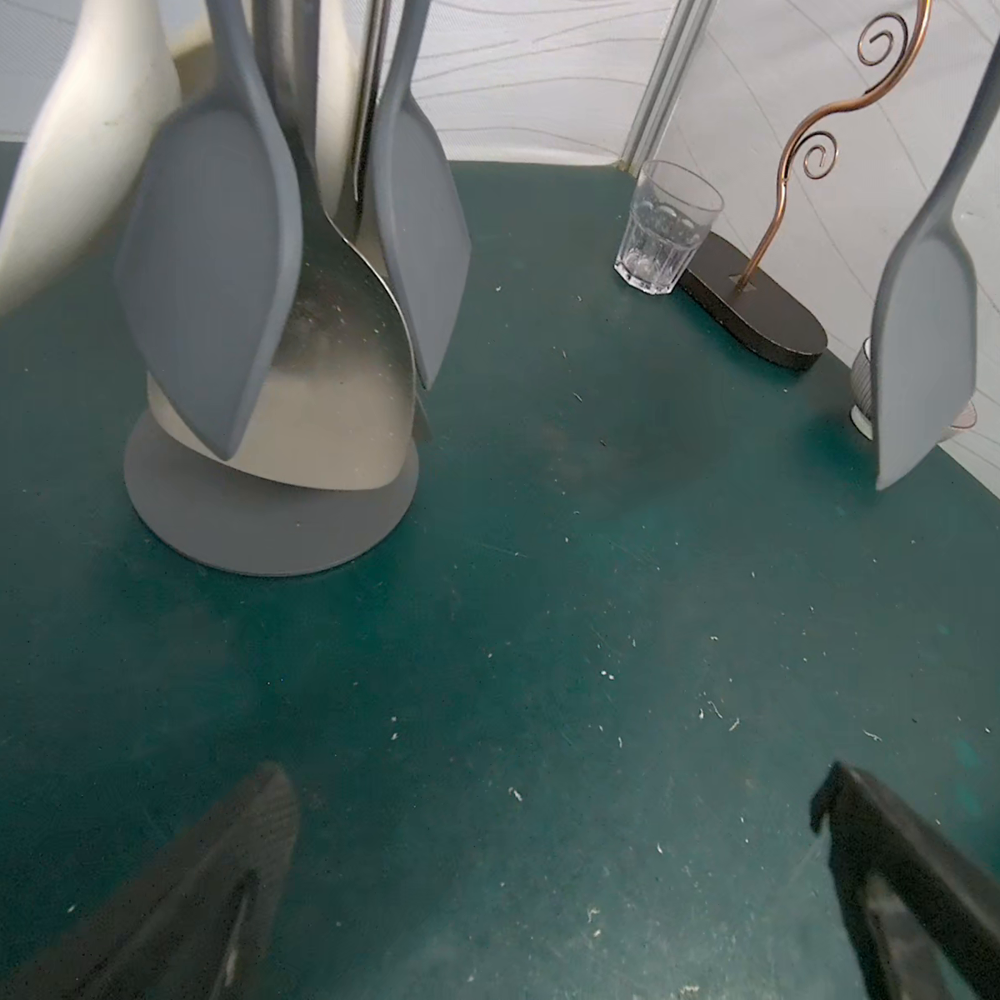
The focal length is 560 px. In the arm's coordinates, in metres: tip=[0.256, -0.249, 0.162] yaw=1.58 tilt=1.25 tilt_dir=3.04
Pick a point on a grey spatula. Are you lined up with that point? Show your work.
Grey spatula: pixel (927, 335)
Going straight down, the gripper lands at: (421, 930)
Error right in the picture ≈ 0.146 m
Error up in the picture ≈ 0.165 m
Picture right, in the arm's axes = (cos(yaw), sin(yaw)) = (cos(1.58), sin(1.58)) = (-0.009, 1.000)
Picture up, in the arm's axes = (-sin(yaw), cos(yaw)) = (-1.000, -0.009)
Move = error right × picture right + error up × picture up = 0.146 × (-0.009, 1.000) + 0.165 × (-1.000, -0.009) = (-0.166, 0.145) m
New position = tip + move = (0.256, -0.249) + (-0.166, 0.145) = (0.090, -0.104) m
Distance to move = √((-0.166)² + 0.145²) = 0.220 m
Lined up (within 0.02 m)? 0.220 ≥ 0.02, so no
